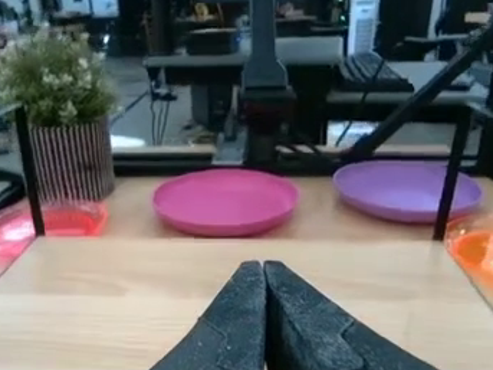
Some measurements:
### Distance from the end of the fingers to the shelf board at column 190, row 284, please.
28 cm

